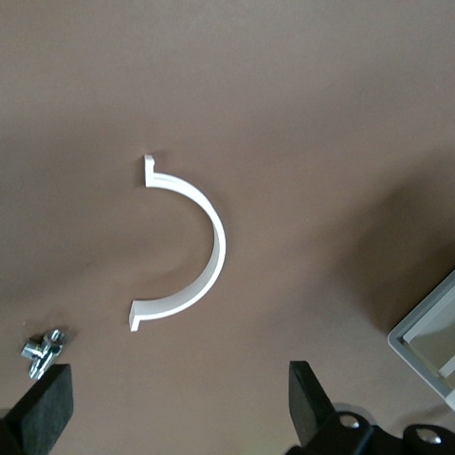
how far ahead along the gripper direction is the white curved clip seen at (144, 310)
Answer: approximately 243mm
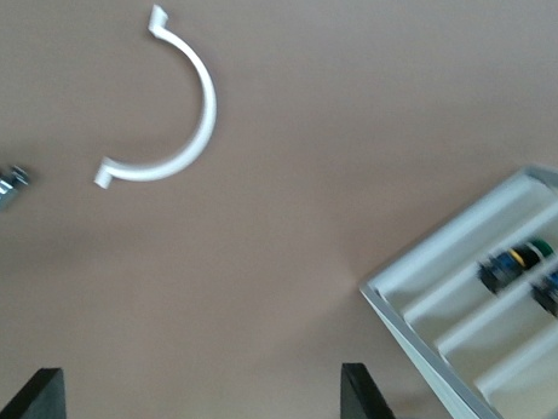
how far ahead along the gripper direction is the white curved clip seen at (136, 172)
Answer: approximately 358mm
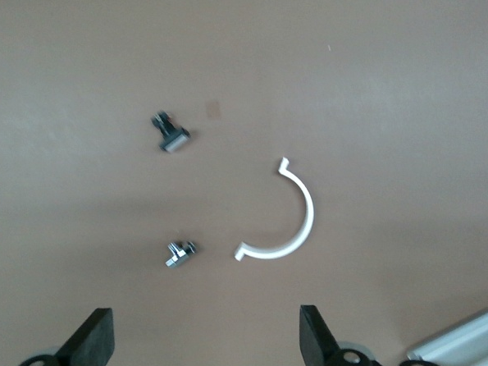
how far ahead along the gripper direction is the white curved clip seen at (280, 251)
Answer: approximately 387mm
